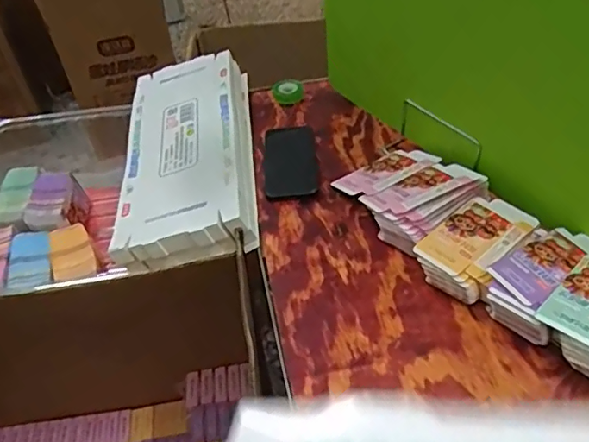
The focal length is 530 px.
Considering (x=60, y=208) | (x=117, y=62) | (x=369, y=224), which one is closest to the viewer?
(x=369, y=224)

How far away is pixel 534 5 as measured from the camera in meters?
0.84

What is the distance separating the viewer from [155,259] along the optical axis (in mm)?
705

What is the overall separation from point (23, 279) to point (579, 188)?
0.95 metres

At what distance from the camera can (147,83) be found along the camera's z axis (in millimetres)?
963

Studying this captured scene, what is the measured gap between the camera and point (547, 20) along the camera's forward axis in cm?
85.8

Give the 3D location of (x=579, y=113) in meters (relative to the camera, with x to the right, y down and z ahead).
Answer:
(0.502, -0.189, 0.917)

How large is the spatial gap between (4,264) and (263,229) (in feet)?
1.35

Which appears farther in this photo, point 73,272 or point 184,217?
point 73,272

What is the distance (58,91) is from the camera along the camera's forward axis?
6.680ft

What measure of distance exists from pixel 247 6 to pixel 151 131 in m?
1.99

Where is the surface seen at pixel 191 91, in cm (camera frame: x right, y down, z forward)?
(-17.4, -21.7, 89.0)

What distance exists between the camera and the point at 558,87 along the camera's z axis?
0.91m

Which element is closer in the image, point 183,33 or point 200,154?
point 200,154

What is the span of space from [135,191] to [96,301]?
0.564 feet

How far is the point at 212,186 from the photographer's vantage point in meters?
0.72

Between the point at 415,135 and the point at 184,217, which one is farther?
the point at 415,135

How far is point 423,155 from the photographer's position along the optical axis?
31.34 inches

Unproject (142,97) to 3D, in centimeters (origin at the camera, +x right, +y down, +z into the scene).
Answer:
(-26.7, -21.8, 93.1)

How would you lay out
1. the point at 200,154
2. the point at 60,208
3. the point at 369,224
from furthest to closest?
the point at 60,208, the point at 200,154, the point at 369,224

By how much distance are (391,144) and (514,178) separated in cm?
30.2

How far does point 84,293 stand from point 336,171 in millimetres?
394

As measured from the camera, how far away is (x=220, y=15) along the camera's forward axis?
2559 millimetres
